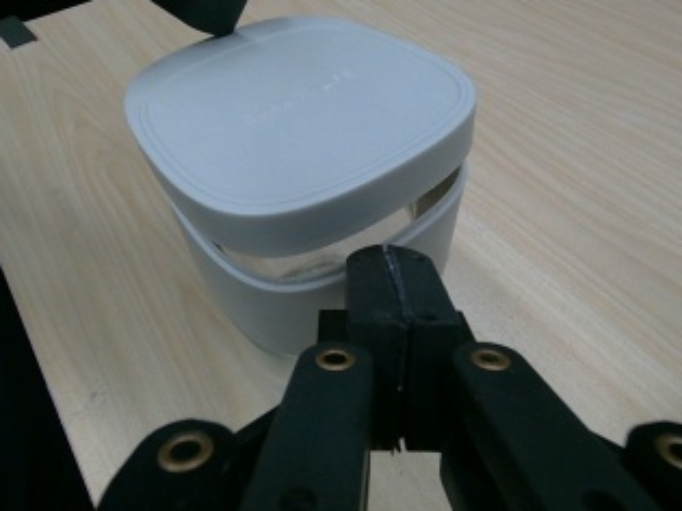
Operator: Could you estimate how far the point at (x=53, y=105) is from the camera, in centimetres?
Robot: 30.9
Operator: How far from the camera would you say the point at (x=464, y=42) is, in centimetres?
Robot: 34.1
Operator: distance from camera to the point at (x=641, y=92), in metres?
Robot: 0.303
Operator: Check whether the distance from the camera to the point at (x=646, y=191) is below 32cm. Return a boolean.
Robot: true
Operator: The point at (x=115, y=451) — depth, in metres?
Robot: 0.182
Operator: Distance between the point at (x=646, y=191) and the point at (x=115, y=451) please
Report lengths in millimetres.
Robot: 285
